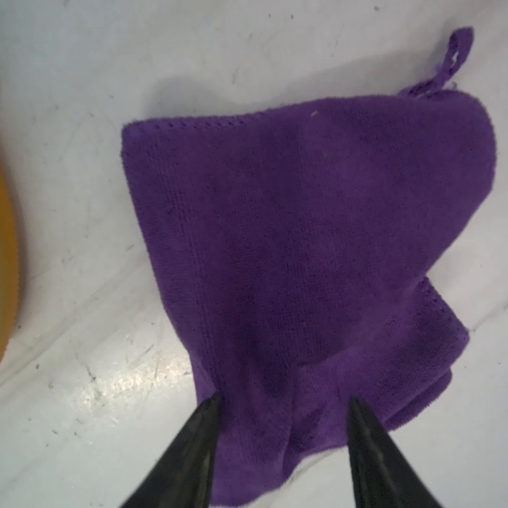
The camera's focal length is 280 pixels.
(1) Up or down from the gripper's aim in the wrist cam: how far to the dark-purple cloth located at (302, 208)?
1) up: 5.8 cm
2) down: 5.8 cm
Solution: 1
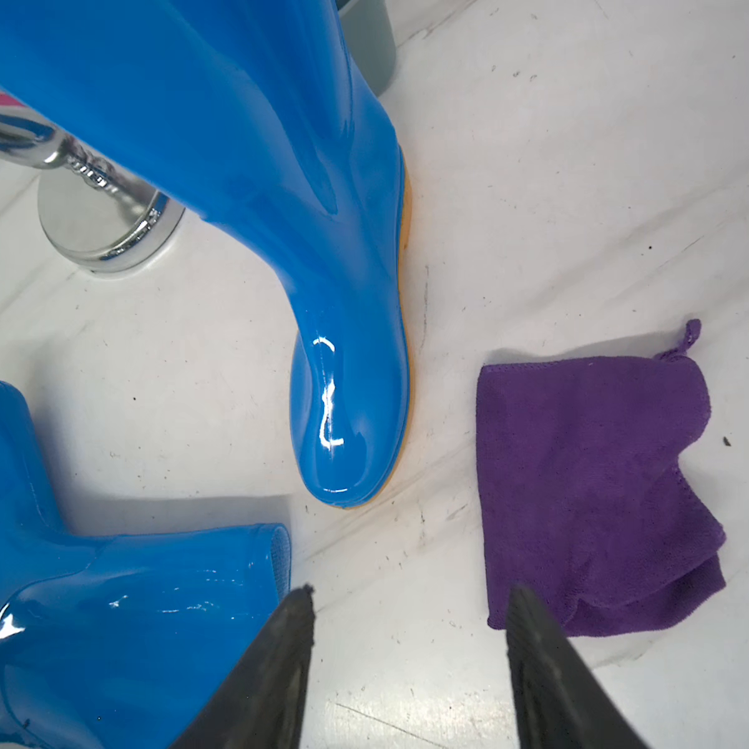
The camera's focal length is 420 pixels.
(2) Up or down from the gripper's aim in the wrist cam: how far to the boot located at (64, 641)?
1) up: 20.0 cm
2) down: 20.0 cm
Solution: 2
